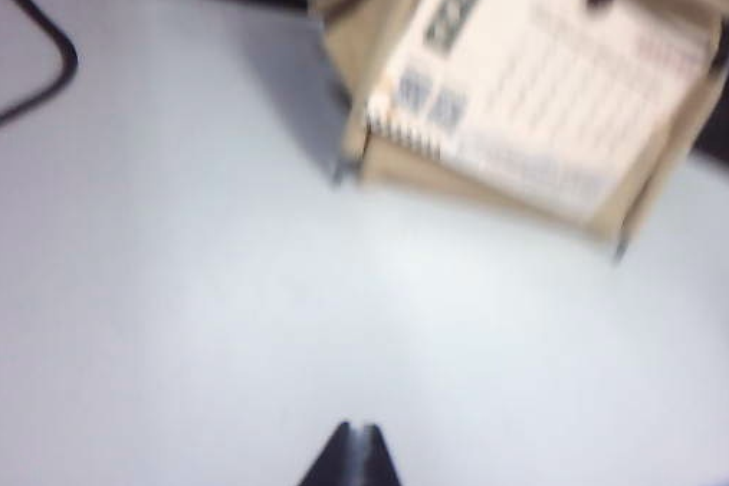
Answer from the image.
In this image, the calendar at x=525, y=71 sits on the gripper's right.
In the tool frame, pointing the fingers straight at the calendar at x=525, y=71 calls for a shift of 5.8 centimetres right and 3.3 centimetres down.
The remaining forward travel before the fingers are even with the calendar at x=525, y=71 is 24.3 centimetres.
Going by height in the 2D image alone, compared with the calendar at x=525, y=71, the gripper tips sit lower.
